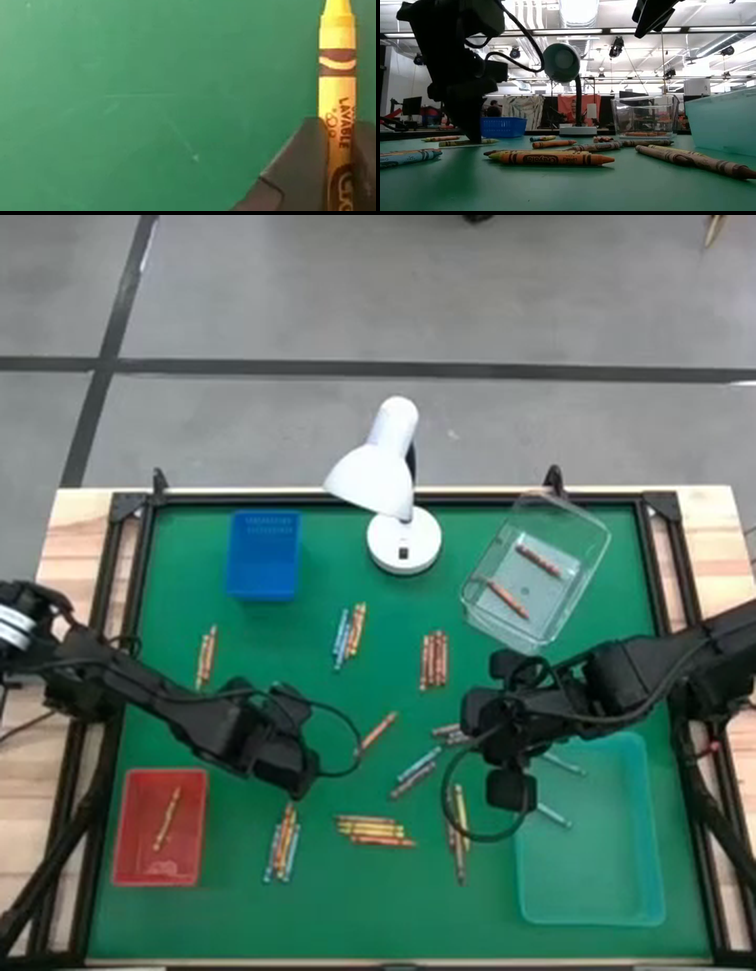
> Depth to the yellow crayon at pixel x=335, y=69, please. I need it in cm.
9.9
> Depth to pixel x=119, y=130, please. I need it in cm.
12.8
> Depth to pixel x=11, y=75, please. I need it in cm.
13.7
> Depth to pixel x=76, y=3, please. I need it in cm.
13.0
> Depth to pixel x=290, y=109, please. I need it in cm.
11.4
